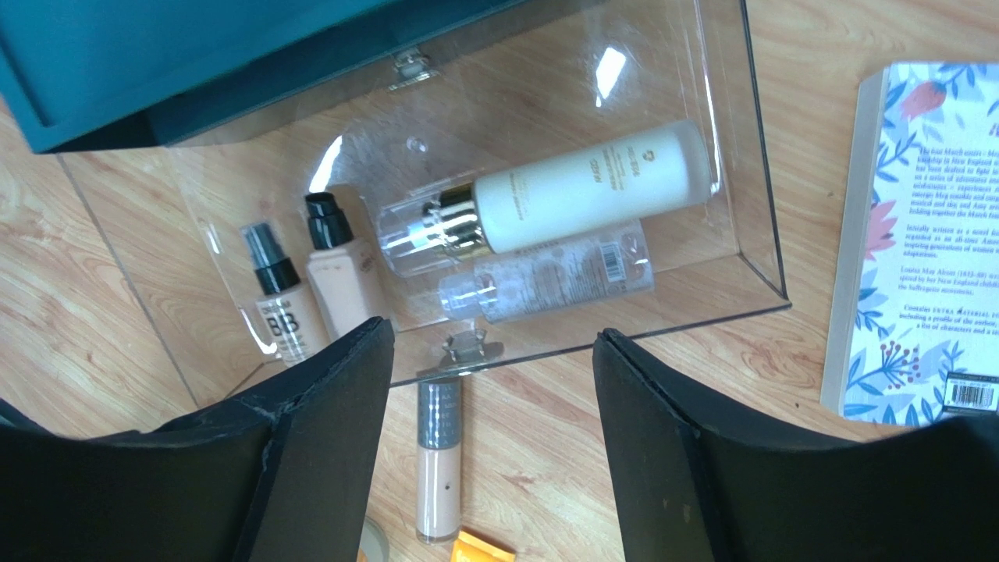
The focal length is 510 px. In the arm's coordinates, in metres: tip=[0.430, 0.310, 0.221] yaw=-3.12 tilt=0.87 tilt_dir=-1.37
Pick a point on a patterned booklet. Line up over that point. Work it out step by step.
Patterned booklet: at (909, 234)
Spot straight below the gripper: (540, 304)
Gap right in the picture ~ 0.197 m
Gap up in the picture ~ 0.038 m
Picture right, in the arm's axes = (cos(yaw), sin(yaw)) = (cos(-3.12), sin(-3.12)) = (-1.000, -0.022)
Picture up, in the arm's axes = (-sin(yaw), cos(yaw)) = (0.022, -1.000)
Move = gap right * picture right + gap up * picture up = 0.197 * (-1.000, -0.022) + 0.038 * (0.022, -1.000) = (-0.196, -0.042) m
Goal = tip + move = (0.430, 0.310) + (-0.196, -0.042) = (0.234, 0.268) m
Length of the move = sqrt((-0.196)**2 + (-0.042)**2) = 0.200 m
Lined up already (within 0.02 m)? 0.200 >= 0.02, so no
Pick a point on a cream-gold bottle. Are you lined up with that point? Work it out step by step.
Cream-gold bottle: at (563, 193)
Spot straight below the gripper: (540, 304)
Gap right in the picture ~ 0.013 m
Gap up in the picture ~ 0.056 m
Picture right, in the arm's axes = (cos(yaw), sin(yaw)) = (cos(-3.12), sin(-3.12)) = (-1.000, -0.022)
Picture up, in the arm's axes = (-sin(yaw), cos(yaw)) = (0.022, -1.000)
Move = gap right * picture right + gap up * picture up = 0.013 * (-1.000, -0.022) + 0.056 * (0.022, -1.000) = (-0.012, -0.056) m
Goal = tip + move = (0.430, 0.310) + (-0.012, -0.056) = (0.418, 0.254) m
Length of the move = sqrt((-0.012)**2 + (-0.056)**2) = 0.057 m
Lined up (within 0.02 m)? 0.057 >= 0.02, so no
